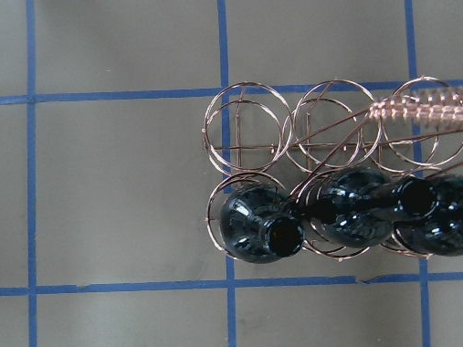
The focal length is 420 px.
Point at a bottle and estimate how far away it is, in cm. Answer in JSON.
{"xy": [458, 227], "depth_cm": 34.5}
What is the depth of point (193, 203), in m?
0.522
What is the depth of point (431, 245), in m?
0.369
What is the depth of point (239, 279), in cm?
52.0
